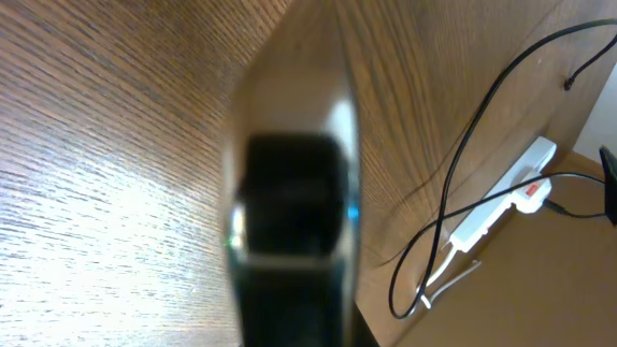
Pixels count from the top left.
Q1. How far is the socket located at (x=490, y=213) from me, looking through this camera? (in centimeters) Use a full sentence.
A1. Seen from the camera, the socket located at (x=490, y=213) lies at a depth of 49.7 centimeters.

Q2. Looking at this photo, what's the depth of the surface at (x=474, y=254)? (in centimeters) Use a full sentence.
A2. Seen from the camera, the surface at (x=474, y=254) lies at a depth of 78.3 centimeters.

Q3. Which is the more distant of the surface at (x=562, y=258) and the surface at (x=459, y=139)? Use a full sentence.
A3. Checking the surface at (x=562, y=258) against the surface at (x=459, y=139), the farther from the camera turns out to be the surface at (x=562, y=258).

Q4. Between the surface at (x=185, y=117) and the surface at (x=510, y=303), which is further from where the shot was taken? Use a full sentence.
A4. Seen from the camera, of the surface at (x=510, y=303) and the surface at (x=185, y=117) the further one is the surface at (x=510, y=303).

